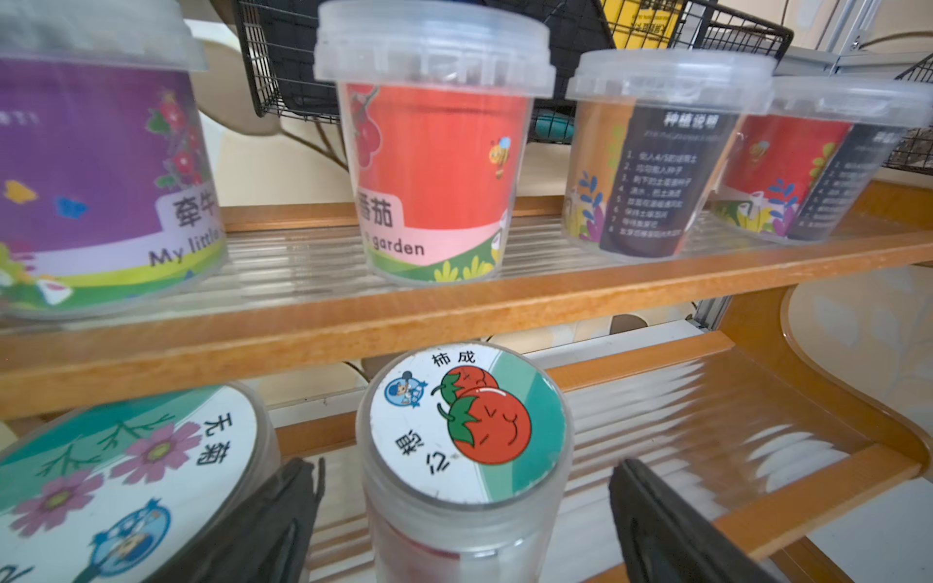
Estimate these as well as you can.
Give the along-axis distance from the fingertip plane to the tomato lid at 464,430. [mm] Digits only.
22

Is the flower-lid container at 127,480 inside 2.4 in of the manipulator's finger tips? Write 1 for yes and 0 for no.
0

